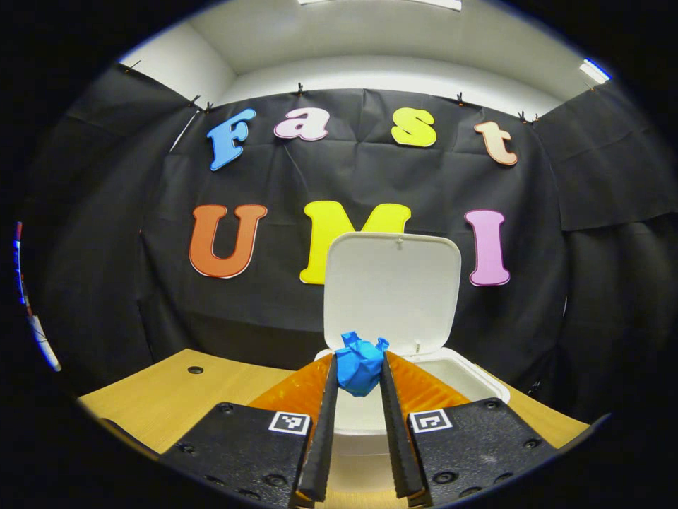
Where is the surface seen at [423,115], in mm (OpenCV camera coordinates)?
(331, -661, 724)

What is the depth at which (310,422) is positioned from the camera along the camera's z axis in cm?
6.0

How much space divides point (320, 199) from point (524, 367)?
1.089 meters

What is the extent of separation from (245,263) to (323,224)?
296mm

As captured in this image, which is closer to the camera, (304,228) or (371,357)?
(371,357)

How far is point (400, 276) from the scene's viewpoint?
0.918 feet

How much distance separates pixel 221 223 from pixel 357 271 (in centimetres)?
64.1

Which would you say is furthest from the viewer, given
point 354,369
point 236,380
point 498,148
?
point 498,148

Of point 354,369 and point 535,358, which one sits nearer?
point 354,369

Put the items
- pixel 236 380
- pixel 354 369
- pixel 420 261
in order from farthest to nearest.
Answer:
pixel 236 380 > pixel 420 261 > pixel 354 369

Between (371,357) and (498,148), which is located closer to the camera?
(371,357)

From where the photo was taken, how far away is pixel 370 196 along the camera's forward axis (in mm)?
712

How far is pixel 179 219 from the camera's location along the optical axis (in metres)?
0.706

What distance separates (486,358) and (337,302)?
2.370 feet

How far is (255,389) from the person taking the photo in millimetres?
494

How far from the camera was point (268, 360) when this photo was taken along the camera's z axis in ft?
2.195

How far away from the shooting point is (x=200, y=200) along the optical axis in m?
0.725

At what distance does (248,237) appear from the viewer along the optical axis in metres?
0.717

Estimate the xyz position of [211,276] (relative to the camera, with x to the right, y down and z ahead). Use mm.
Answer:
(-445, 84, 693)

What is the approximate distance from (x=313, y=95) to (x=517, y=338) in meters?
1.409

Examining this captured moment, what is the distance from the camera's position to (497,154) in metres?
0.654

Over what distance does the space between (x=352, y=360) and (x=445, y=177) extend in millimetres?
785

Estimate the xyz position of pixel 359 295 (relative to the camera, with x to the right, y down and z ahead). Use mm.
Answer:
(25, 60, 285)
